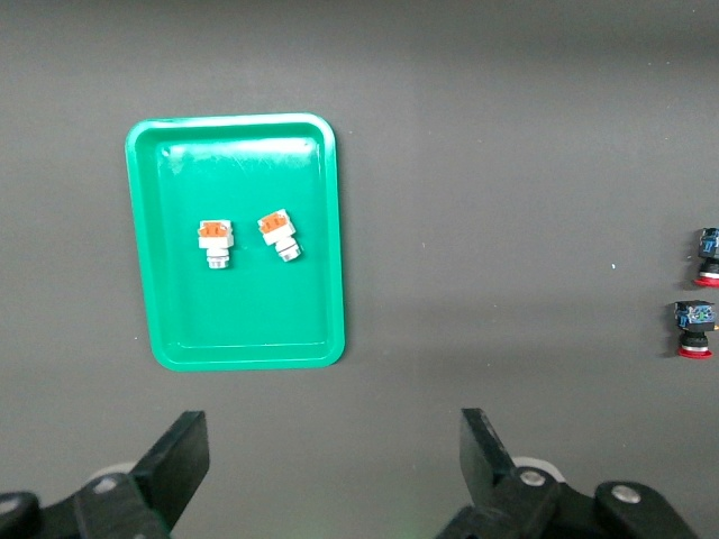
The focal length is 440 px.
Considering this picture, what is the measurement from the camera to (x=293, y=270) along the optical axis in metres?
0.60

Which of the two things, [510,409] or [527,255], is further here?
[510,409]

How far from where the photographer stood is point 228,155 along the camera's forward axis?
0.57 m

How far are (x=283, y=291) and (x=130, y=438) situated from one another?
330mm

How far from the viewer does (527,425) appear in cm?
63.9

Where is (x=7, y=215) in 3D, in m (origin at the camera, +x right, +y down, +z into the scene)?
(-0.482, -0.080, 0.585)

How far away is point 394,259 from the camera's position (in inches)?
23.39

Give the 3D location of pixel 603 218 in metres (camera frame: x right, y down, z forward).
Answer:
(0.324, -0.075, 0.582)

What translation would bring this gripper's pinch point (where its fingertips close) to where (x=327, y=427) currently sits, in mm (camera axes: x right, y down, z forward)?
(-42, 164, 478)

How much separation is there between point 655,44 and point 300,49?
1.460 ft

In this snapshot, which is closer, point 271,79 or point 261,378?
point 271,79

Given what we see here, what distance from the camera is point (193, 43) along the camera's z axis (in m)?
0.54

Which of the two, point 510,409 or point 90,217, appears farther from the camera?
point 510,409

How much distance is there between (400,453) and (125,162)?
22.15 inches

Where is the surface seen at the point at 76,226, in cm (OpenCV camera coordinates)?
(-38.9, -6.5, 58.8)

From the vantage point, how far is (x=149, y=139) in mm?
555

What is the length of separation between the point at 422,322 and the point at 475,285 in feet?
0.29

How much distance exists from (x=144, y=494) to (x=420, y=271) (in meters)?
0.51

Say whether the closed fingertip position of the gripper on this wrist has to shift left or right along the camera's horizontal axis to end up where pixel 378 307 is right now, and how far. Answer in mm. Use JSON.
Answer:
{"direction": "right", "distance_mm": 31}

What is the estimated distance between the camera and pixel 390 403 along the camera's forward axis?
0.63 meters

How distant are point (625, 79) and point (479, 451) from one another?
1.968 ft

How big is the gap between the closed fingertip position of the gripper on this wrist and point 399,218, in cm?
44.5

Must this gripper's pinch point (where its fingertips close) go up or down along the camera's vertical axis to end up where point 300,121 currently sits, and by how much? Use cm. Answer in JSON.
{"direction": "up", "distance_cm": 25.1}

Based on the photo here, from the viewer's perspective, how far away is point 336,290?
0.58m

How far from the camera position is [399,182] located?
0.57 metres
